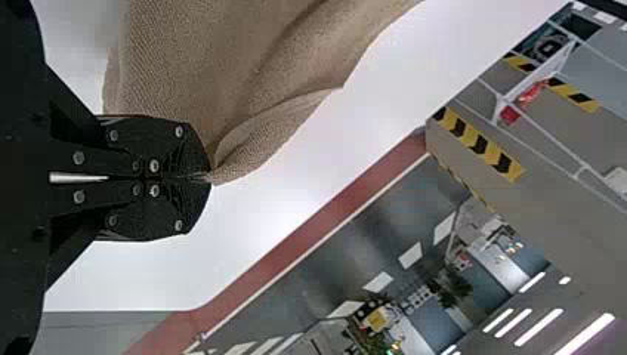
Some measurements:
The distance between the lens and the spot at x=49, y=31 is 22.4 cm.
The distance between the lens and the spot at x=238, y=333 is 375.9 cm.
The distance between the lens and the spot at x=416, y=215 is 473.8 cm.
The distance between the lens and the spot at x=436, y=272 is 1380.8 cm.
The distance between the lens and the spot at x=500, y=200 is 239.1 cm.
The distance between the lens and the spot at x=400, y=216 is 425.8 cm.
